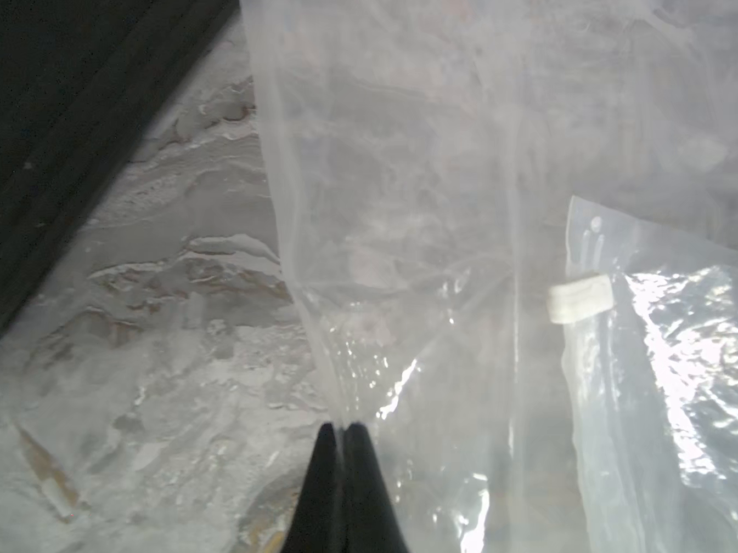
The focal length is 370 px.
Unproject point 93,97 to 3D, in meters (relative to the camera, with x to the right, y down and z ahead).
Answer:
(-0.127, -0.077, 0.156)

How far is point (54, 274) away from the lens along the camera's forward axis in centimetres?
19.0

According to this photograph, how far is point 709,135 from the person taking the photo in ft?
0.73

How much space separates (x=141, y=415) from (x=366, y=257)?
136 mm

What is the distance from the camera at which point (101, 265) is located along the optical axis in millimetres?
193

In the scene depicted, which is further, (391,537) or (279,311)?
(279,311)

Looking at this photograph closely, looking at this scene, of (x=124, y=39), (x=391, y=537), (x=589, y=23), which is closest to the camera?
(x=391, y=537)

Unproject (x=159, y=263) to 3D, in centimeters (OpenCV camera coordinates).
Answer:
(-11.5, -0.7, 19.5)

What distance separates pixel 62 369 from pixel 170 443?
6.7 centimetres

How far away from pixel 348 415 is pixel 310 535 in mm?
127

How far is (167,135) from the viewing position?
8.05 inches

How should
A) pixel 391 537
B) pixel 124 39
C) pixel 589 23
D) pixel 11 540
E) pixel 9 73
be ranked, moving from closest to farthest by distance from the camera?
pixel 391 537 → pixel 9 73 → pixel 124 39 → pixel 11 540 → pixel 589 23

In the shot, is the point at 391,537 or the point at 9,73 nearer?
the point at 391,537

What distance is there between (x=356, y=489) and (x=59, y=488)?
0.19 m

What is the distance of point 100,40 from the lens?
0.474ft

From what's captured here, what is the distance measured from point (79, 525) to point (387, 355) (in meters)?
0.16

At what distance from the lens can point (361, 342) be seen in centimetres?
19.5

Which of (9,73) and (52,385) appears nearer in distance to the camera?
(9,73)

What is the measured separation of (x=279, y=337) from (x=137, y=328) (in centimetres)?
7.5

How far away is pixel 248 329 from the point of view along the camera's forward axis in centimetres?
19.3

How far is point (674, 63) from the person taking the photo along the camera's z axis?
0.23 meters

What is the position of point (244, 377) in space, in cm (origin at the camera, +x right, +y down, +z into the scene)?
(-6.4, 4.8, 19.0)

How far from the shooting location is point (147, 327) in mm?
190
